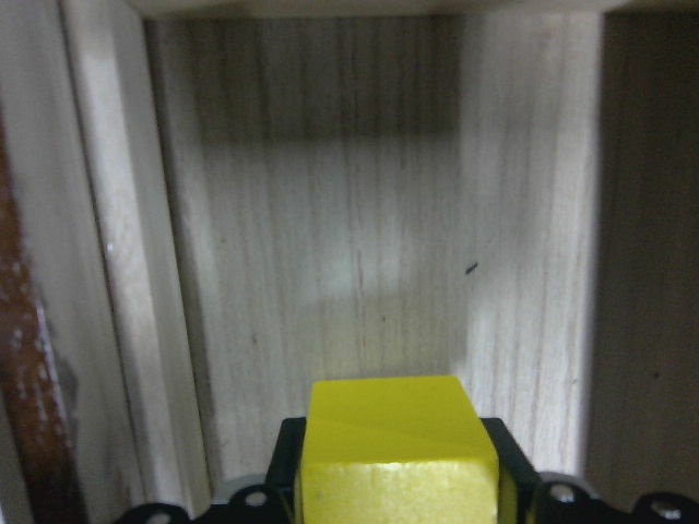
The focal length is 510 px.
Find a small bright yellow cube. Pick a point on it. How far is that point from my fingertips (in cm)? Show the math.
Where the fingertips would meet: pixel (391, 445), depth: about 16.0 cm
Small bright yellow cube: pixel (399, 452), depth: about 12.6 cm
Ahead = object depth - fingertip depth = 12.6 - 16.0 = -3.4 cm
Right of the fingertips: about -0.1 cm
Down from the fingertips: about -1.0 cm
Distance = sqrt(ahead^2 + right^2 + down^2) = sqrt((-3.4)^2 + (-0.1)^2 + (-1.0)^2) = 3.5 cm
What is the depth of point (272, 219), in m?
0.154
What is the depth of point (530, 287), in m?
0.176
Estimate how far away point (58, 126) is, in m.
0.093
